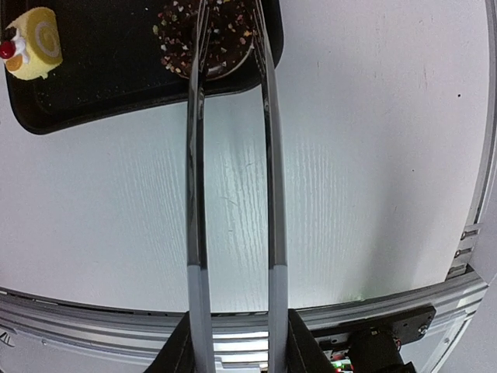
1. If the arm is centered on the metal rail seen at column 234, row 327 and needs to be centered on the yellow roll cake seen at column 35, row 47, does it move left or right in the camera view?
left
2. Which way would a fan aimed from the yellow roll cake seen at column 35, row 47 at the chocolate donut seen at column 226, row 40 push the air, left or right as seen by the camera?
right
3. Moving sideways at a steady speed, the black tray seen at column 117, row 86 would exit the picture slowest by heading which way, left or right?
right
